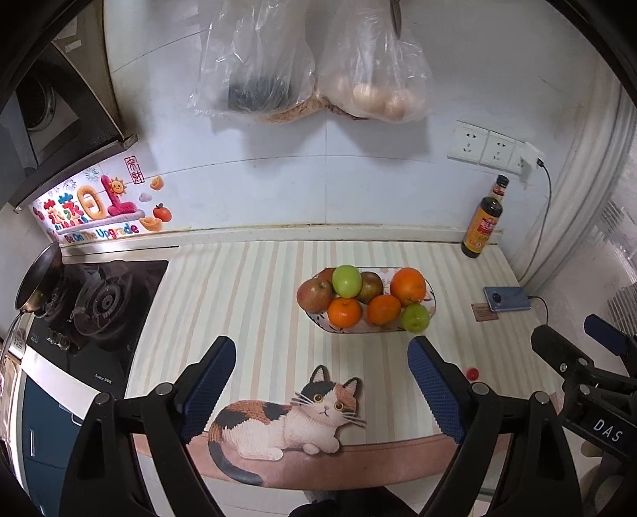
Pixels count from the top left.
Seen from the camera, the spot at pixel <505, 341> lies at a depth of 42.9 centimetres.
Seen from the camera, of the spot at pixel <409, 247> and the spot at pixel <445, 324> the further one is the spot at pixel <409, 247>.
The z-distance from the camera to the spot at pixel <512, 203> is 51.7 centimetres.
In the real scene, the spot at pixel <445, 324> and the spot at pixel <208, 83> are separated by 60.7 centimetres, point to point.
